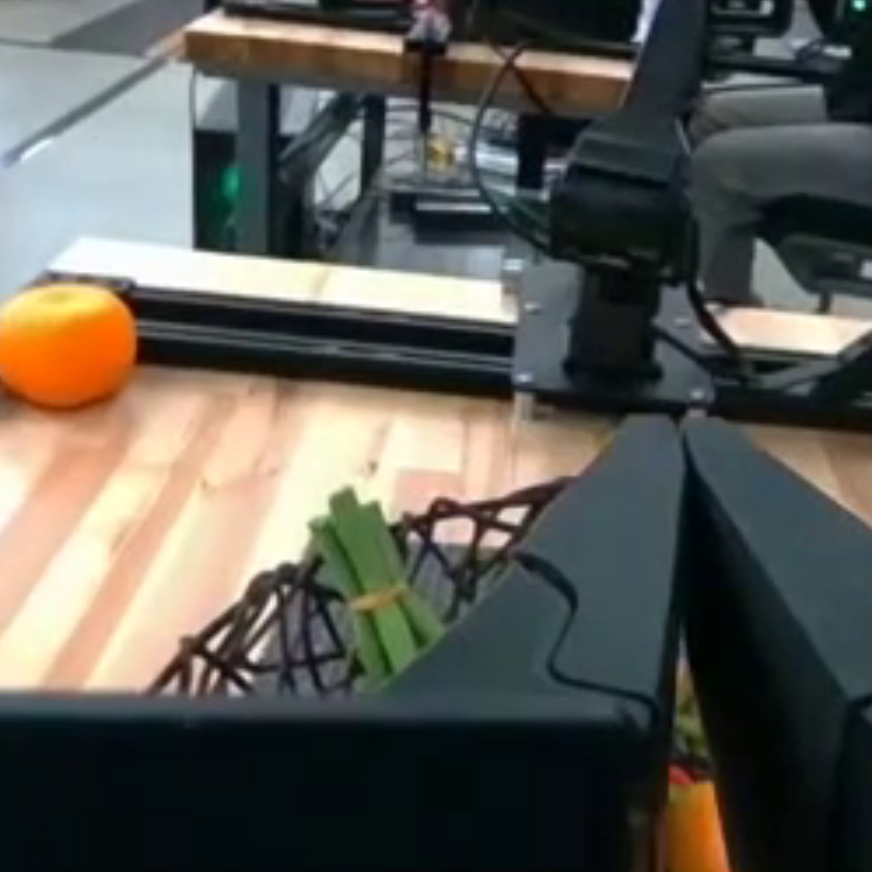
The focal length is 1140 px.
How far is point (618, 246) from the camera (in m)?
0.681
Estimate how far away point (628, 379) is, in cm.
70.7
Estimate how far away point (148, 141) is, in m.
3.680
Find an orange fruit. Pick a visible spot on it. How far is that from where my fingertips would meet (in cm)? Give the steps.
Where the fingertips would meet: pixel (697, 474), depth: about 11.0 cm
Orange fruit: pixel (61, 337), depth: about 63.2 cm
Forward = object depth - fingertip depth = 63.2 - 11.0 = 52.2 cm
Right of the fingertips: about -30.7 cm
Down from the fingertips: about 1.6 cm
Distance = sqrt(forward^2 + right^2 + down^2) = sqrt(52.2^2 + (-30.7)^2 + 1.6^2) = 60.6 cm
